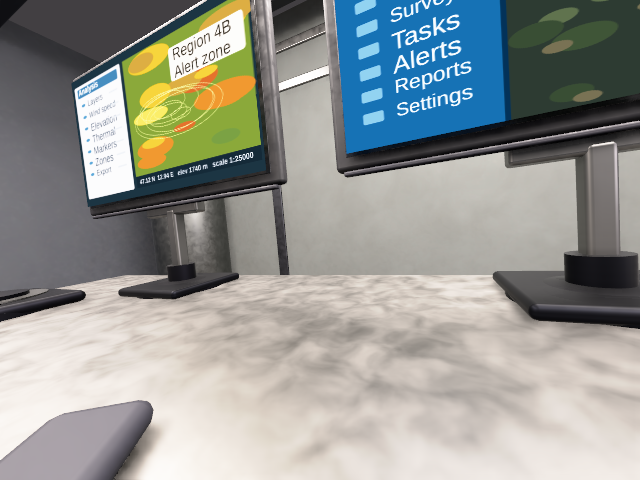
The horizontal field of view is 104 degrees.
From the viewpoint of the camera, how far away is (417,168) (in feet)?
7.39

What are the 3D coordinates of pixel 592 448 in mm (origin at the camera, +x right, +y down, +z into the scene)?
(197, 151, 182)

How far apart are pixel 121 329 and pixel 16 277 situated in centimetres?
316.4

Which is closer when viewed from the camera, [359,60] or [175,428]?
[175,428]

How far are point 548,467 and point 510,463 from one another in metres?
0.02

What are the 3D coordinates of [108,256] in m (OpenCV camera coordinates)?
(-2.622, 0.205, 3.130)

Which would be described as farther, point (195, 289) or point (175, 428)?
point (195, 289)

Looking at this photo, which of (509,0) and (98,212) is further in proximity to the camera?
(98,212)

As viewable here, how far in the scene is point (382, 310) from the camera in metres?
0.50

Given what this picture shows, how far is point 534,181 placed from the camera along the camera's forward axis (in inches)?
75.98

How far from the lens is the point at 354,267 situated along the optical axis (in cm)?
256.7

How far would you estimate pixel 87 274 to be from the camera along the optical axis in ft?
9.62

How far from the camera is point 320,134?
8.514ft

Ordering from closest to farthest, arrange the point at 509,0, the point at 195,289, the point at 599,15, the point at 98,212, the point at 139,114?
the point at 599,15
the point at 509,0
the point at 195,289
the point at 139,114
the point at 98,212

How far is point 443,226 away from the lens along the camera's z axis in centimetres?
220.8

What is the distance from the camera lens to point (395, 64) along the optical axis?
20.38 inches

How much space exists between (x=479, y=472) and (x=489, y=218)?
7.577 ft

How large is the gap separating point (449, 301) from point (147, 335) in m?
0.60

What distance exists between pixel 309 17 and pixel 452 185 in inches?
86.39

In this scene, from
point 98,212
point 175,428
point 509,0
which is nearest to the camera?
point 175,428

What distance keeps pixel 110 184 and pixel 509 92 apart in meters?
1.23

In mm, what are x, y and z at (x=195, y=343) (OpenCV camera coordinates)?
(-208, 173, 422)

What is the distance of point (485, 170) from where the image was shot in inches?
80.71
